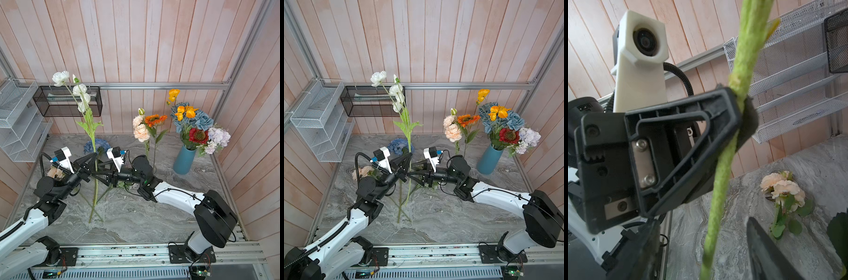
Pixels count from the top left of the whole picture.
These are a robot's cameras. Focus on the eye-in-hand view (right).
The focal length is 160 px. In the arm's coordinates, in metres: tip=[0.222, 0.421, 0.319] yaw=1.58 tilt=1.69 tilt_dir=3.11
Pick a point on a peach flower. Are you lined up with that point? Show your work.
Peach flower: at (782, 187)
Spot straight below the gripper: (700, 226)
Gap right in the image ≈ 0.142 m
Gap up in the image ≈ 0.275 m
Image right, in the arm's axes = (cos(yaw), sin(yaw)) = (cos(1.58), sin(1.58)) = (-0.009, 1.000)
Image up, in the arm's axes = (-sin(yaw), cos(yaw)) = (-1.000, -0.009)
Move = gap right * image right + gap up * image up = 0.142 * (-0.009, 1.000) + 0.275 * (-1.000, -0.009) = (-0.276, 0.140) m
New position = tip + move = (0.222, 0.421) + (-0.276, 0.140) = (-0.054, 0.561) m
Distance to move = sqrt((-0.276)^2 + 0.140^2) = 0.309 m
Lined up (within 0.02 m)? 0.309 >= 0.02, so no
